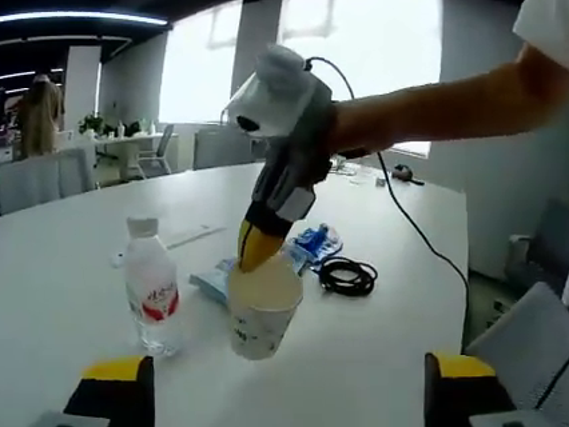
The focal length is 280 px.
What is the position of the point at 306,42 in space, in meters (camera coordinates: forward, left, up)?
(2.599, -0.225, 1.843)

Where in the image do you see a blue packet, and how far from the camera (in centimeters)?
(315, 240), 61.2 centimeters

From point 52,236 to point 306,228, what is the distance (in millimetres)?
660

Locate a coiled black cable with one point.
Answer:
(345, 275)

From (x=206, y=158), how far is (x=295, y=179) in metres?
2.326

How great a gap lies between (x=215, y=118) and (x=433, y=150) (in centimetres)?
269.7

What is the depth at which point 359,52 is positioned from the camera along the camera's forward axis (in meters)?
2.328

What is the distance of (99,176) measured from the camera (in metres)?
3.999

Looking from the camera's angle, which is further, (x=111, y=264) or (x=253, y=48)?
(x=253, y=48)

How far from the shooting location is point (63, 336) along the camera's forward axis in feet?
0.886

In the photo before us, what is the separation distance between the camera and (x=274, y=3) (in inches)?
104.04

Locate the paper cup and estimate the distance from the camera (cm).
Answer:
(261, 304), 21.2 cm

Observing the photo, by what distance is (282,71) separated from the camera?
0.657ft

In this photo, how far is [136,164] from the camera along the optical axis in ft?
9.872

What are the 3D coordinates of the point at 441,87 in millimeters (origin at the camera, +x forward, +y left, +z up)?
(210, -142, 119)

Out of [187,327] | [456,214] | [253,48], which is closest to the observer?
[187,327]

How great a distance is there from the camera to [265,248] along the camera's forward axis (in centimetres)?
24.7

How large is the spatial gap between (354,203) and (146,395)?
1.008 metres

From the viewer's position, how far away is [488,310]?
164.9cm

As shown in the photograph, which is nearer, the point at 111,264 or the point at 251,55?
the point at 111,264
